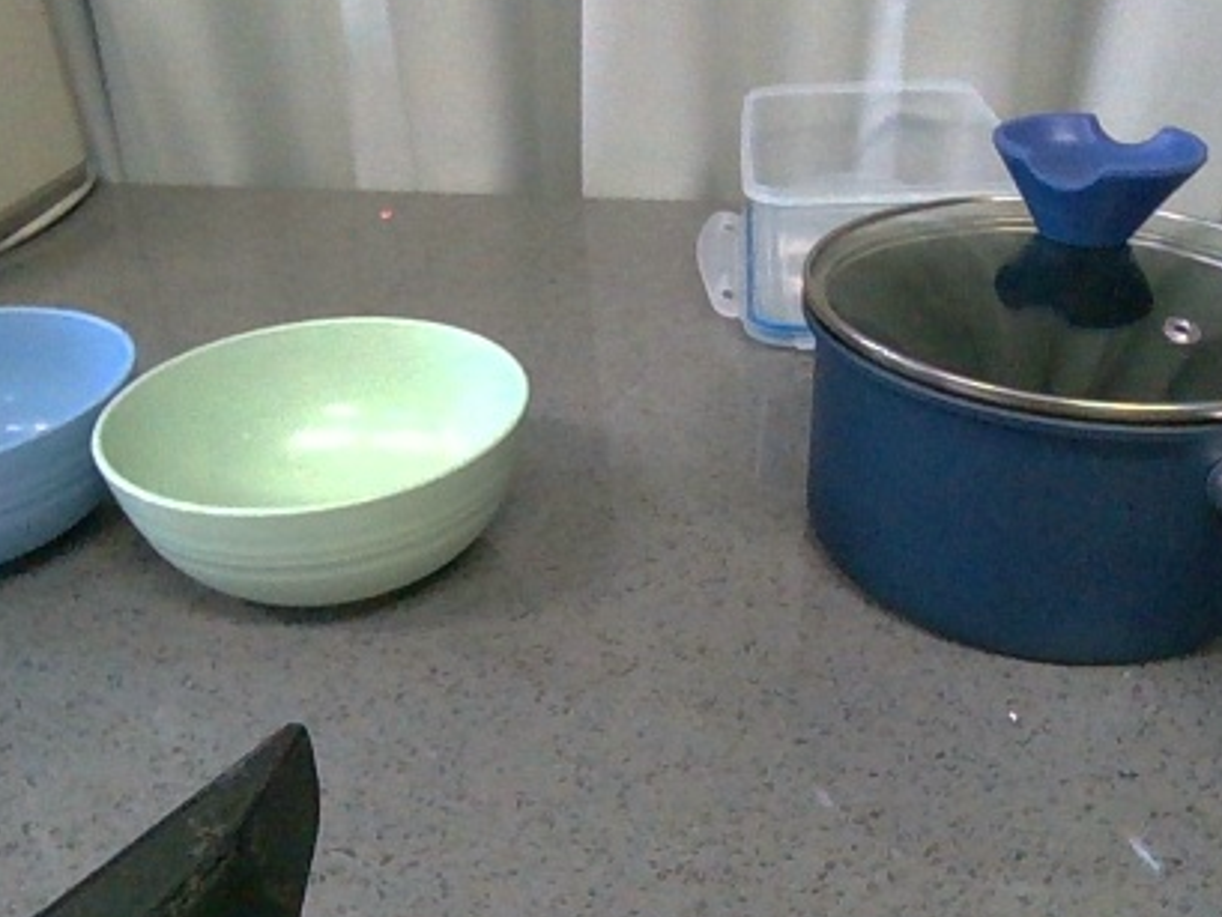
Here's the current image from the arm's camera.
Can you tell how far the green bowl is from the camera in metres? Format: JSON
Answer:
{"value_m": 0.429}
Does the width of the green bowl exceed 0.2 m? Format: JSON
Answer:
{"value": false}
